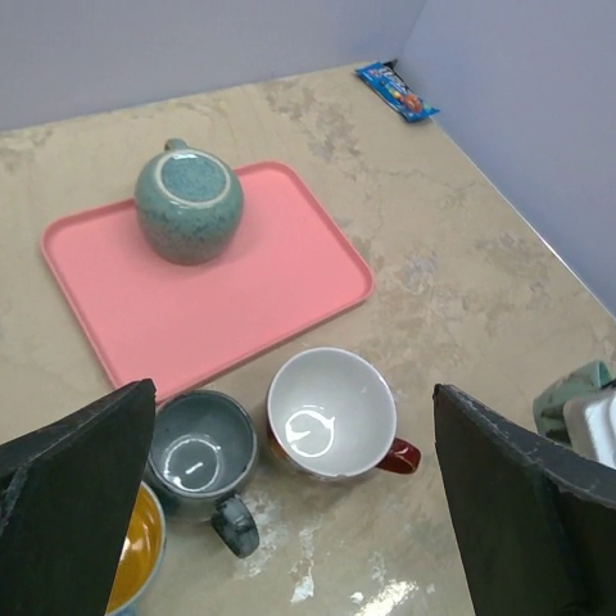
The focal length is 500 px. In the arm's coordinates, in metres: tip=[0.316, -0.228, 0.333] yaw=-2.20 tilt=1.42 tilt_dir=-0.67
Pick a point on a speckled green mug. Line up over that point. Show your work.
Speckled green mug: at (188, 191)
Spot straight below the gripper: (203, 546)
Gap right in the image ≈ -0.058 m
Gap up in the image ≈ 0.290 m
Image right, in the arm's axes = (cos(yaw), sin(yaw)) = (cos(-2.20), sin(-2.20)) = (-0.589, -0.808)
Image up, in the arm's axes = (-sin(yaw), cos(yaw)) = (0.808, -0.589)
Move = gap right × image right + gap up × image up = -0.058 × (-0.589, -0.808) + 0.290 × (0.808, -0.589) = (0.268, -0.124) m
Goal = tip + move = (0.316, -0.228) + (0.268, -0.124) = (0.584, -0.352) m
Distance to move = √(0.268² + (-0.124)²) = 0.295 m
Already lined up (within 0.02 m)? 0.295 ≥ 0.02, so no
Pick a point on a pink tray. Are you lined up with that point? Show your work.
Pink tray: at (171, 324)
Spot straight below the gripper: (203, 546)
Gap right in the image ≈ -0.056 m
Gap up in the image ≈ 0.197 m
Image right, in the arm's axes = (cos(yaw), sin(yaw)) = (cos(-2.20), sin(-2.20)) = (-0.589, -0.808)
Image up, in the arm's axes = (-sin(yaw), cos(yaw)) = (0.808, -0.589)
Move = gap right × image right + gap up × image up = -0.056 × (-0.589, -0.808) + 0.197 × (0.808, -0.589) = (0.192, -0.071) m
Goal = tip + move = (0.316, -0.228) + (0.192, -0.071) = (0.508, -0.299) m
Distance to move = √(0.192² + (-0.071)²) = 0.205 m
Lined up (within 0.02 m)? 0.205 ≥ 0.02, so no
